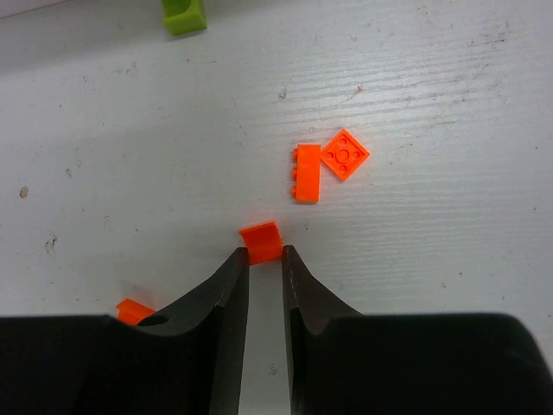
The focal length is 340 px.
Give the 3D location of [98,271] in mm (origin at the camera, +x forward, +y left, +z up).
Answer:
(160, 85, -29)

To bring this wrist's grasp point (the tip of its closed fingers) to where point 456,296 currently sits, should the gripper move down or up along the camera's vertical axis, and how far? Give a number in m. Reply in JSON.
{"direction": "down", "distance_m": 0.018}

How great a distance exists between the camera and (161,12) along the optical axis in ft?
0.486

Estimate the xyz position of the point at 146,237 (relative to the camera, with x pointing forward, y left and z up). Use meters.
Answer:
(0.157, 0.061, -0.013)

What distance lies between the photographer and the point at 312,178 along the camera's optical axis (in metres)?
0.143

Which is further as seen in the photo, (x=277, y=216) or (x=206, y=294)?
(x=277, y=216)

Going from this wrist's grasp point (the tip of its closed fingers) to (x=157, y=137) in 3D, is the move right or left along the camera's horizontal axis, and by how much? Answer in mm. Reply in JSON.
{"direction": "left", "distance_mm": 49}

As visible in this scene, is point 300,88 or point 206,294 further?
point 300,88

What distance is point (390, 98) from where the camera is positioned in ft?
0.473

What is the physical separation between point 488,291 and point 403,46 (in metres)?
0.112

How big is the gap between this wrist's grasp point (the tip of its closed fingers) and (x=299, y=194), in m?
0.030

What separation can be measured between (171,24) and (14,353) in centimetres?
14.2

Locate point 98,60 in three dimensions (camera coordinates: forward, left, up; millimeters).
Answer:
(152, 81, 67)

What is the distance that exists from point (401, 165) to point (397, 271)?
0.046 meters

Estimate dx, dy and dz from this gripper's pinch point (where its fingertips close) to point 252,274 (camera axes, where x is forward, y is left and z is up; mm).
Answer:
(5, 6, -10)

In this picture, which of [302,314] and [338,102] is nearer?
[302,314]

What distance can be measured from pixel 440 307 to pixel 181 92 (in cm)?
14.9

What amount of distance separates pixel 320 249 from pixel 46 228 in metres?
0.129

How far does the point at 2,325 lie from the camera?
0.033m

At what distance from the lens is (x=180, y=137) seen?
0.498 ft

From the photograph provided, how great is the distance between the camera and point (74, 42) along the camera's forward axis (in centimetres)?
15.2

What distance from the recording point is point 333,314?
0.077 meters

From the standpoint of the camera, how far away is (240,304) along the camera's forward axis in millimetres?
106

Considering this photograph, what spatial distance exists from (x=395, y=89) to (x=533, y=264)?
0.313ft

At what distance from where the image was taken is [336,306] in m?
0.082
